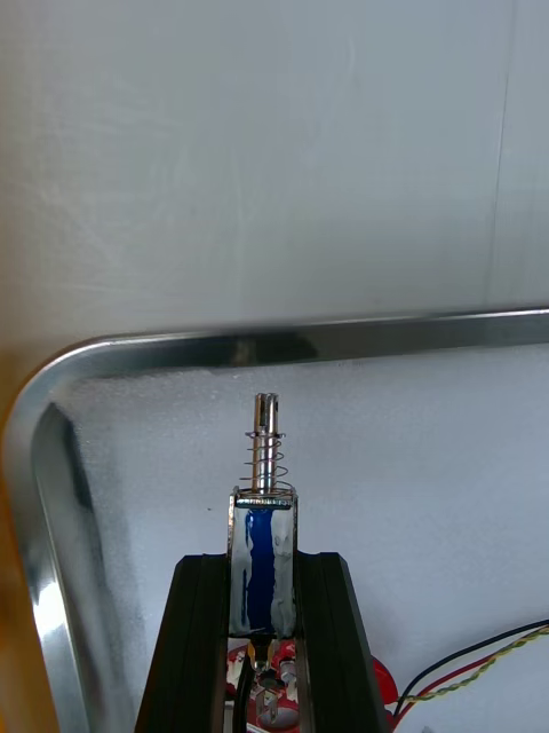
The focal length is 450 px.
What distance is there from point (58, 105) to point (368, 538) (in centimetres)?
19.4

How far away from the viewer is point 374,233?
160 millimetres

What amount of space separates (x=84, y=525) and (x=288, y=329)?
103 mm

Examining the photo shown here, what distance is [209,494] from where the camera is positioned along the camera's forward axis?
6.82 inches

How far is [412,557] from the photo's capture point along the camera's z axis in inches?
7.65

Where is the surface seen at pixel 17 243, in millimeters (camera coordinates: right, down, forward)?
(-79, -36, 144)

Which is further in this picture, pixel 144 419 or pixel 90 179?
pixel 144 419

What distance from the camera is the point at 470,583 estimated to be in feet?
0.665

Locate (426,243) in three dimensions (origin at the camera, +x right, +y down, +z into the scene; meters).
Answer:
(0.059, -0.041, 0.163)

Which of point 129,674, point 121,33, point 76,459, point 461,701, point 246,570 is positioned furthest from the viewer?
point 461,701

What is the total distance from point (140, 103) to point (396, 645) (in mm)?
245

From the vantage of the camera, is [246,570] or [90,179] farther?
[90,179]

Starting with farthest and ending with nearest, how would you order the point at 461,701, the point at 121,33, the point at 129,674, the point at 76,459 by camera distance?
the point at 461,701 > the point at 129,674 > the point at 76,459 > the point at 121,33

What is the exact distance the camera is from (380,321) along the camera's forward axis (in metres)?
0.153

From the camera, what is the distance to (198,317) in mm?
158

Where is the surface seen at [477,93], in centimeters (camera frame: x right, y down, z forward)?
(7.4, -9.0, 15.3)

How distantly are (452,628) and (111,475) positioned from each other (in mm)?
172

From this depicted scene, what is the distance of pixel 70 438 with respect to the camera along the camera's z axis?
158mm

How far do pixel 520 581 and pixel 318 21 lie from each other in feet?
0.796

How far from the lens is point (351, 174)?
0.154m

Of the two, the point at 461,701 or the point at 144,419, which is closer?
the point at 144,419

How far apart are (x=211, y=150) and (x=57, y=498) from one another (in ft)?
0.410

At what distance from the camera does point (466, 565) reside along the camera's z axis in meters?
0.199
